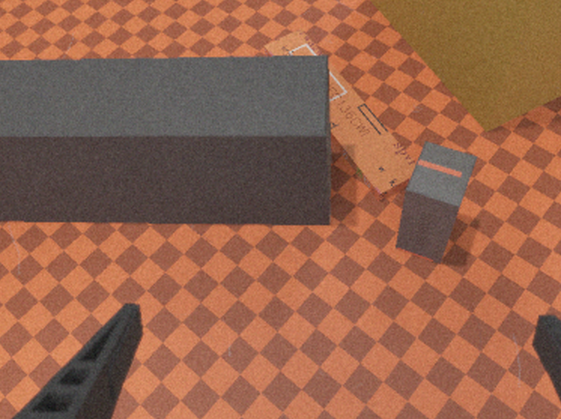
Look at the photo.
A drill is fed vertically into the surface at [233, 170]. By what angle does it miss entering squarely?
90 degrees.
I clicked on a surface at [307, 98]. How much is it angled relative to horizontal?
0 degrees.
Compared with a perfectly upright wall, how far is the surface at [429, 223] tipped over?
0 degrees.
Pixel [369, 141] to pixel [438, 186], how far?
8.0 cm.
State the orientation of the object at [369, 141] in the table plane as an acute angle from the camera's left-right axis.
61 degrees.
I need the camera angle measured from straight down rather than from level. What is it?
30 degrees.
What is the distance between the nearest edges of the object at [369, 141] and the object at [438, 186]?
1.1 cm.
